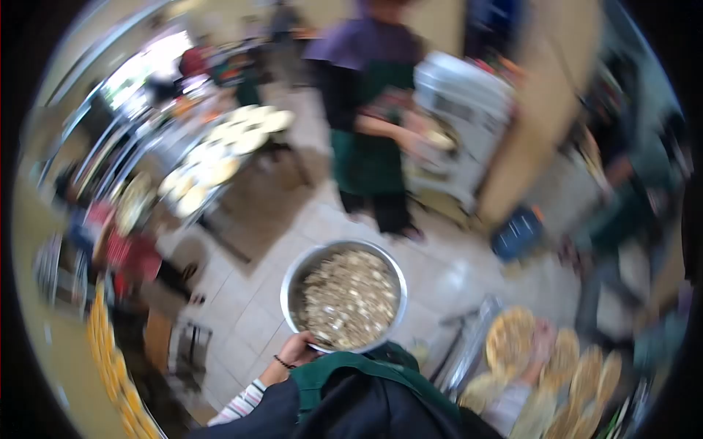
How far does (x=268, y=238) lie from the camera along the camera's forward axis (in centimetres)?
153.1

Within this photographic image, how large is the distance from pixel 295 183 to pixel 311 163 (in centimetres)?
18.2

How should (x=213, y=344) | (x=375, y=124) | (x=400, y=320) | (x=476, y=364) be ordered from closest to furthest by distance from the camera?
1. (x=400, y=320)
2. (x=476, y=364)
3. (x=375, y=124)
4. (x=213, y=344)

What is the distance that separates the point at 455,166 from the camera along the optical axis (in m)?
1.217

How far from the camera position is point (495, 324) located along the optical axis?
506mm

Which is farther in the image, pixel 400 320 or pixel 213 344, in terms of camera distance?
pixel 213 344

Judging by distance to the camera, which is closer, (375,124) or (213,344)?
(375,124)

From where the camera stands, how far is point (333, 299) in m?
0.512

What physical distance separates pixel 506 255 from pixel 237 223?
194.0cm

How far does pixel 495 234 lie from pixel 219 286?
1973 millimetres

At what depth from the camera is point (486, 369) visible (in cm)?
45.7

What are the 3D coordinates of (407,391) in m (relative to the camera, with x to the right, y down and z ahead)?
(0.062, 0.198, 0.216)

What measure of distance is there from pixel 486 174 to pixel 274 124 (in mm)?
1274

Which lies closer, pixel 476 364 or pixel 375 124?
pixel 476 364

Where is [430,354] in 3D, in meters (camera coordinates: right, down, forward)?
(0.445, 0.748, 1.132)

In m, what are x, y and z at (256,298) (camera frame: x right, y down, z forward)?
(-0.677, 0.475, 1.374)

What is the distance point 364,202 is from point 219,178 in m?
0.820

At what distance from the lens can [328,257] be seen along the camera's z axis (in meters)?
0.540

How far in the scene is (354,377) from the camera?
0.234 m

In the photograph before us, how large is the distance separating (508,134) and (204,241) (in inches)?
88.75

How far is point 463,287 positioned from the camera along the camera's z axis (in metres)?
1.311

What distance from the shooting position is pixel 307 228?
154.6 centimetres

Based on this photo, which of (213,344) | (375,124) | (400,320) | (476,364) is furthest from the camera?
(213,344)
